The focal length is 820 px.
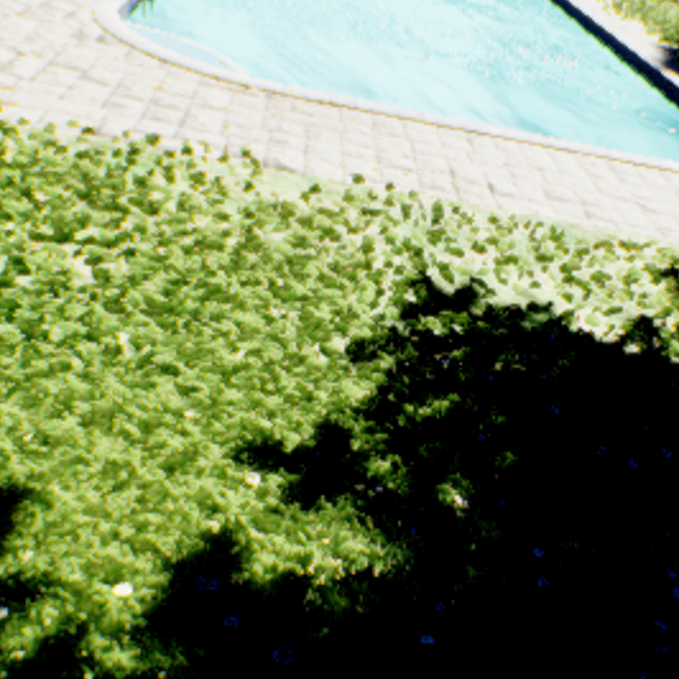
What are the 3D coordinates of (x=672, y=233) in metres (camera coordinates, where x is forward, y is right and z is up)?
(8.29, 3.55, 1.14)

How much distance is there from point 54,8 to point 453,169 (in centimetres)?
583

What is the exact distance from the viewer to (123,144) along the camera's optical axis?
25.0ft

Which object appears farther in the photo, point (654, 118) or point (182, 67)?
point (654, 118)

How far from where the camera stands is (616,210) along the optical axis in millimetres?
8568

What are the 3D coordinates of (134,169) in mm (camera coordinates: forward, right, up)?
(7196, -1693, 1442)

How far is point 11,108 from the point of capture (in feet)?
25.7

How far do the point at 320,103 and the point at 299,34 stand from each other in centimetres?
1617

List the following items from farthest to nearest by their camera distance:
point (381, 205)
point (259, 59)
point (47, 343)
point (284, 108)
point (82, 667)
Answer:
1. point (259, 59)
2. point (284, 108)
3. point (381, 205)
4. point (47, 343)
5. point (82, 667)

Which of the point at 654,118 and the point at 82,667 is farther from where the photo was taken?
the point at 654,118

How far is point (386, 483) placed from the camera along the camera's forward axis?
4287 mm

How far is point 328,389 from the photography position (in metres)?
4.91

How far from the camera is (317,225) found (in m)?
6.78

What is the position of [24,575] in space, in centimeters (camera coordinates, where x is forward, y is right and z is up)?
(351, -124, -95)

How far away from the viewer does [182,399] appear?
4655 mm

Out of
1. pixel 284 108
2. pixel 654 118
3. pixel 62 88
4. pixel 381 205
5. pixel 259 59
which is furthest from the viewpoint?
pixel 259 59

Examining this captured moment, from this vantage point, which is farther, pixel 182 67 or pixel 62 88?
pixel 182 67

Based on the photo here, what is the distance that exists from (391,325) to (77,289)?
2.01 metres

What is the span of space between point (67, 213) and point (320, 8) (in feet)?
79.9

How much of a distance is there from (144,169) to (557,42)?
1912 cm

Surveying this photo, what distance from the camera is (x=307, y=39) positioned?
2414 cm

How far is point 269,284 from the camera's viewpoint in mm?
5770

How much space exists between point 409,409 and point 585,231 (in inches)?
157
